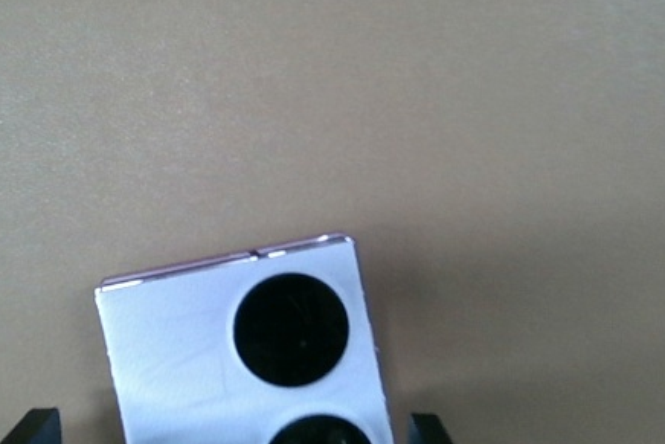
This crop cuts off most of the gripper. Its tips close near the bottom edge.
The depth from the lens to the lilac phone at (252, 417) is 16 cm.
